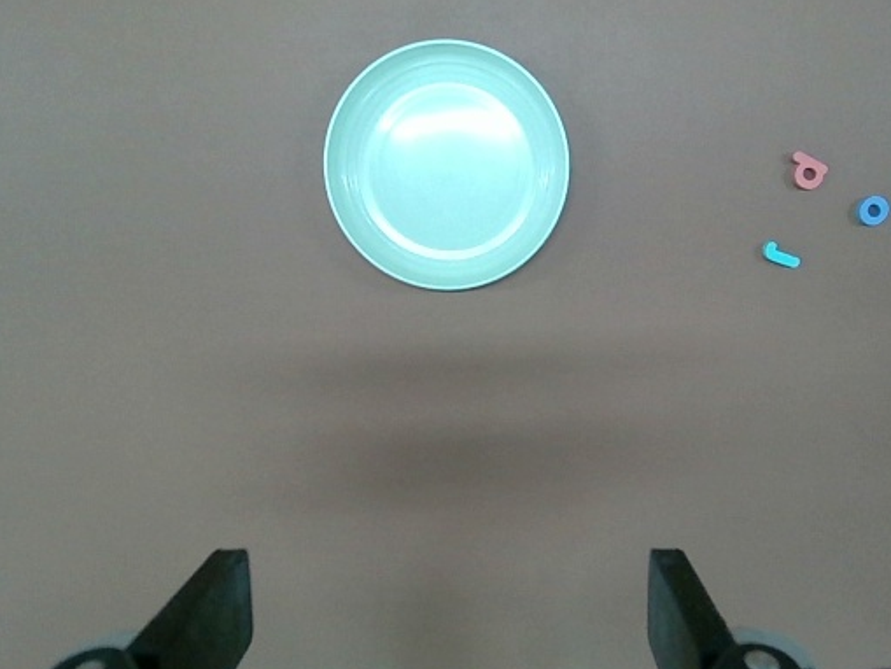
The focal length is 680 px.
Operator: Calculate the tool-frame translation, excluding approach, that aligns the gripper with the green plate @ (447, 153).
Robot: 2.9 centimetres left, then 15.5 centimetres up
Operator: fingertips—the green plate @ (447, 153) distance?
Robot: 44.1 centimetres
